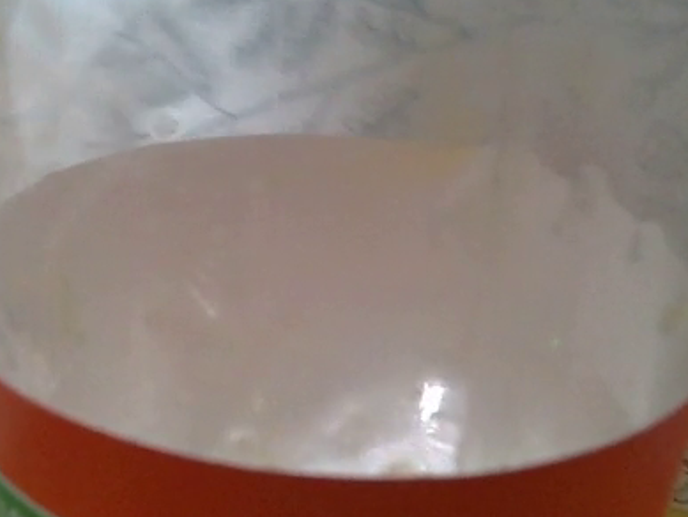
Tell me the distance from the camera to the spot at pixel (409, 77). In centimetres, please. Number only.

10.8

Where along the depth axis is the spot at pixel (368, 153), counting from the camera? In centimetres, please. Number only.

11.4

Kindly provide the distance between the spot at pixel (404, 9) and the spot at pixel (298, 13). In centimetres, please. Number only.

2.1

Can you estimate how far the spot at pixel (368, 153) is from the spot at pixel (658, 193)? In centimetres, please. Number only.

4.3

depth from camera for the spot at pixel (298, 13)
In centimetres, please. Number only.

11.8

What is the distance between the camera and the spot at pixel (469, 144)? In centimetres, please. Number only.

10.6

